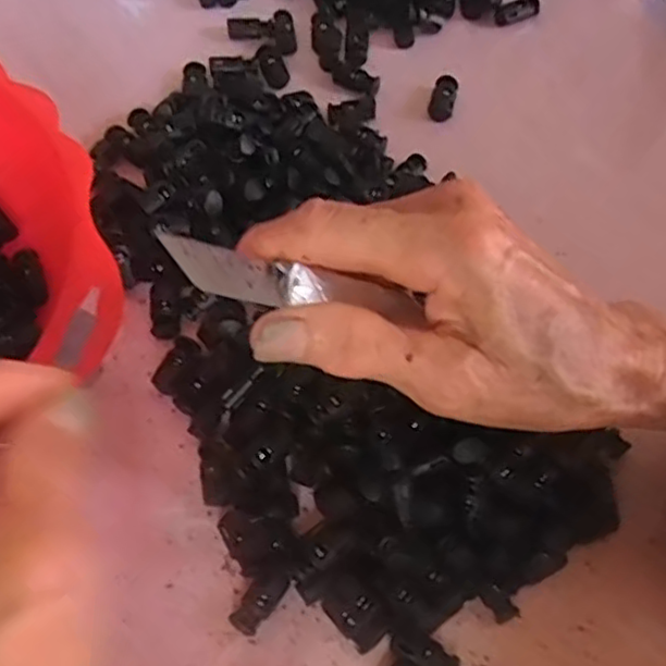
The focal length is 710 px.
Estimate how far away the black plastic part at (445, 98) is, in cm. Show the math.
Edges: (449, 74), (437, 122)
Real span: about 2.8 cm
Span in the image = sqrt((449 - 437)^2 + (122 - 74)^2) = 49 px
Depth = focal length * real span / span in the image = 710 * 2.8 / 49 = 40.6 cm
